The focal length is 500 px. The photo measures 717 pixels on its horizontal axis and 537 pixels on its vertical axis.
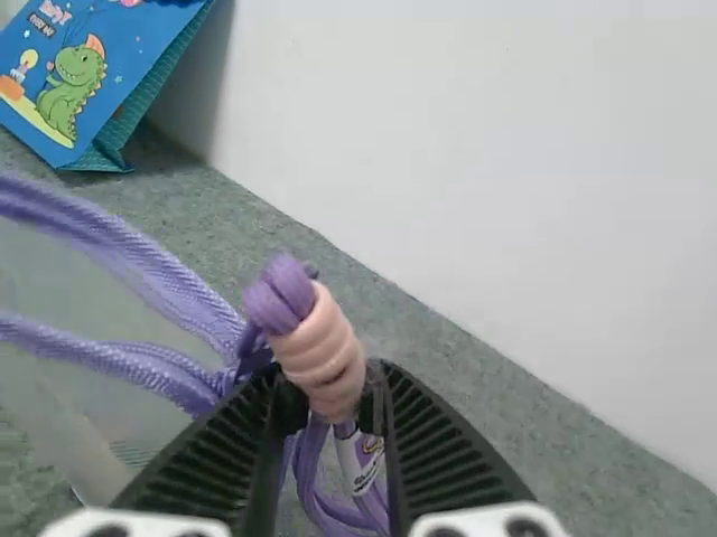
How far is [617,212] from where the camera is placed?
40.2 cm

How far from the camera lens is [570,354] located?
0.463m

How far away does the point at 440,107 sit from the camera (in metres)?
0.445

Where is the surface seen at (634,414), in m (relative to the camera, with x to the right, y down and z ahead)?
(0.236, 0.129, 0.450)

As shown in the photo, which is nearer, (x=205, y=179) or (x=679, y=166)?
(x=679, y=166)

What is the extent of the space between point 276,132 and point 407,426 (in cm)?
49.6

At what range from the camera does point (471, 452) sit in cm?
9.0

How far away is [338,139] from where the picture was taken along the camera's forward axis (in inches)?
20.09

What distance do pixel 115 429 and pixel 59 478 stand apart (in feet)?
0.121

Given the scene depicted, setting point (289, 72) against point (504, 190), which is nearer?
point (504, 190)

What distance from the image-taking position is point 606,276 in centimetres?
42.4

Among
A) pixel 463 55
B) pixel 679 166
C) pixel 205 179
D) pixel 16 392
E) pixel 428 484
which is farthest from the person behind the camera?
pixel 205 179

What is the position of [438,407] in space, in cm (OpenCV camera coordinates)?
(1.4, 2.8, 10.4)

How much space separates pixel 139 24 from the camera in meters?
0.502

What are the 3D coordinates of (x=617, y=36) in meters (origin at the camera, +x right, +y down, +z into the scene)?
(0.177, -0.167, 0.361)

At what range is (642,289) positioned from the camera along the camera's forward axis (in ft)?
1.353

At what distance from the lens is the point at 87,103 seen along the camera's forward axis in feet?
1.642

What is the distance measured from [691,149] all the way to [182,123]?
53.1cm

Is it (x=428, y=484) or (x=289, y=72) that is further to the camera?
(x=289, y=72)

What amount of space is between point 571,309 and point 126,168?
461 mm

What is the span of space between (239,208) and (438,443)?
476 millimetres

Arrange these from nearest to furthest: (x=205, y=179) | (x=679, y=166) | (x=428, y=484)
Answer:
1. (x=428, y=484)
2. (x=679, y=166)
3. (x=205, y=179)

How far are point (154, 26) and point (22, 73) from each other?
15.6 cm
